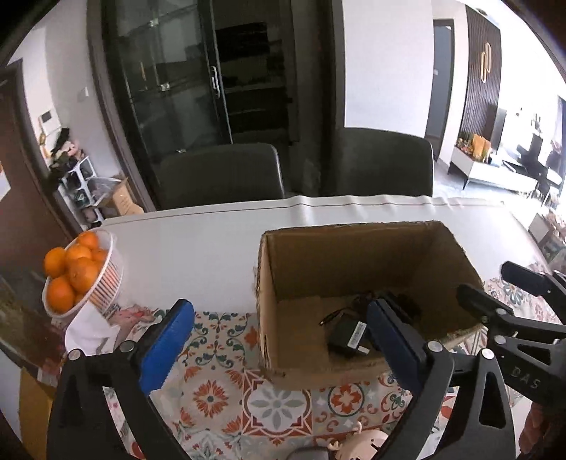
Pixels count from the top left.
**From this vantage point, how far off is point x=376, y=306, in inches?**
Roughly 4.0in from the viewpoint.

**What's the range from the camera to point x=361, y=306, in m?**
Approximately 0.305m.

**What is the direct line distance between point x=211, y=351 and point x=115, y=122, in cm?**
164.5cm

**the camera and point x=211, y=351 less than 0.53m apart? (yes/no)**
Yes.

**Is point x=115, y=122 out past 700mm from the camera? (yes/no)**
Yes.

